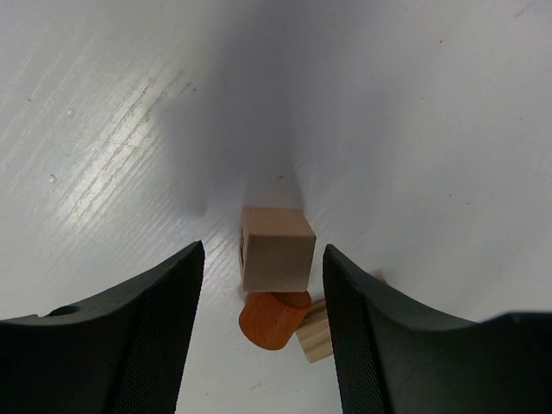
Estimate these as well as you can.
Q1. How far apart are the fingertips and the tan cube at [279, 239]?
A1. 1.0 centimeters

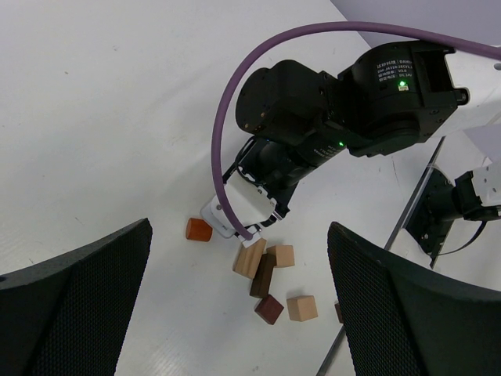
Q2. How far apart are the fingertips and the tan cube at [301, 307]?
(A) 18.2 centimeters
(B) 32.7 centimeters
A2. (B)

